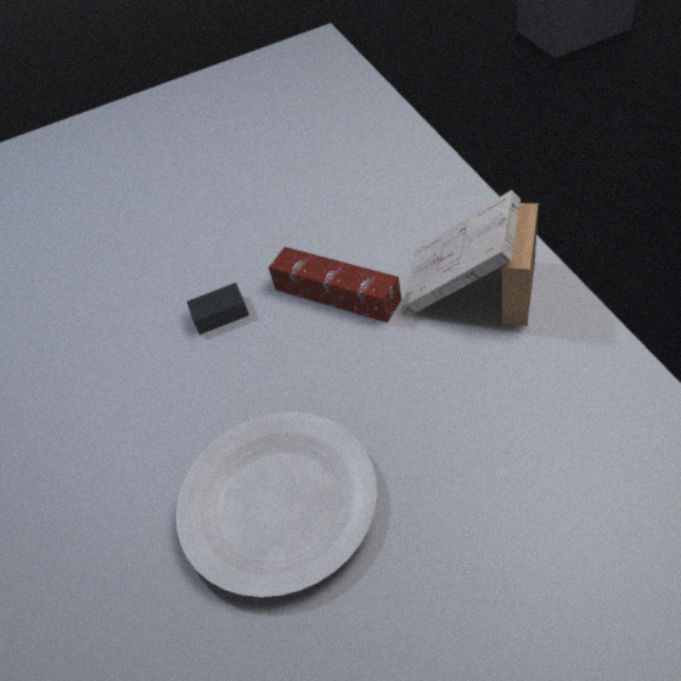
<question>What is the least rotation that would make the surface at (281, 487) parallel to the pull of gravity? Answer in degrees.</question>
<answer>90 deg</answer>
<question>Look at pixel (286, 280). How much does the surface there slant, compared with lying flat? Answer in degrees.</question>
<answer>90 deg</answer>
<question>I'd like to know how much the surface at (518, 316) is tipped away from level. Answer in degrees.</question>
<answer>90 deg</answer>
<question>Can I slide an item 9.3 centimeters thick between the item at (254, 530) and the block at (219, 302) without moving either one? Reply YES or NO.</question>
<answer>YES</answer>
